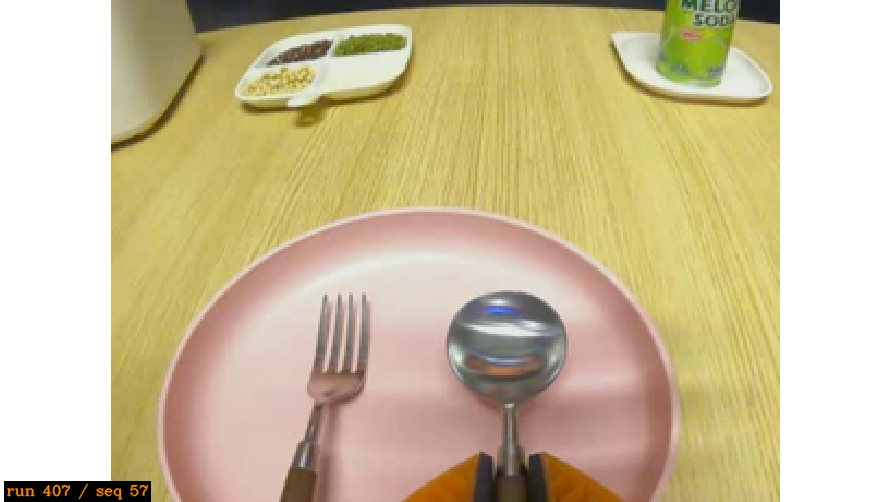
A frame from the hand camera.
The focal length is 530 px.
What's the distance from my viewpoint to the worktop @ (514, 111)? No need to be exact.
0.41 meters
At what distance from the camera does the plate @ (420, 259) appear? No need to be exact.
0.28 meters
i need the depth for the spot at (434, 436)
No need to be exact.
0.21 meters
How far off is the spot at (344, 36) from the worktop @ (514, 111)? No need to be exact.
0.24 meters
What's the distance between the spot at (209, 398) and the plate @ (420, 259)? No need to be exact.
0.13 meters
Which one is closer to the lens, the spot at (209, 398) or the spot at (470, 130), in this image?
The spot at (209, 398)
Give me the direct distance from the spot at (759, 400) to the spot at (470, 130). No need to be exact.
0.29 meters
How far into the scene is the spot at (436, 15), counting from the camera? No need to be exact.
0.61 meters
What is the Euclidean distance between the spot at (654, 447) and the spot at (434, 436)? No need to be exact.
0.09 meters
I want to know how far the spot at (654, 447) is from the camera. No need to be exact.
0.18 meters
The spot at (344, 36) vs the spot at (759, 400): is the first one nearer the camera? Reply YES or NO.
NO
